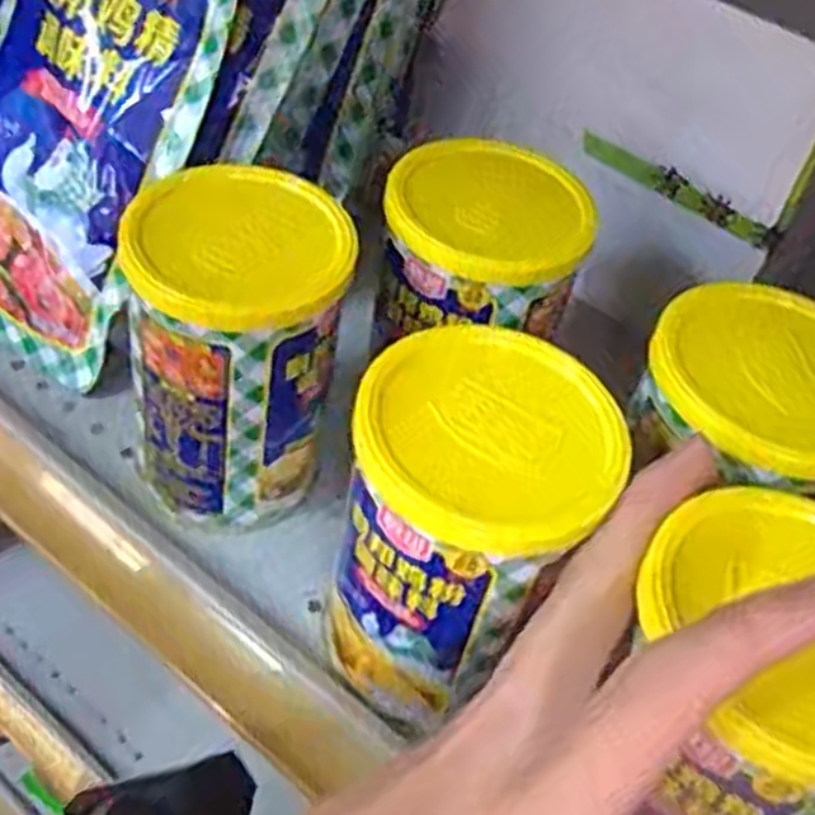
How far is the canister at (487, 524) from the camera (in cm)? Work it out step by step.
Edge pixels: (576, 359), (343, 679)
Physical span ≈ 12.1 cm
Apparent span = √((576 − 343)² + (679 − 359)²) = 396 px
Focal length ≈ 980 px
Distance = focal length × physical span / apparent span = 980 × 12.1 / 396 = 29.9 cm
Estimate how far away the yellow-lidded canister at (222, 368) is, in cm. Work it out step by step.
Edge pixels: (238, 165), (238, 529)
Physical span ≈ 12.9 cm
Apparent span = 529 − 165 = 364 px
Distance = focal length × physical span / apparent span = 980 × 12.9 / 364 = 34.7 cm
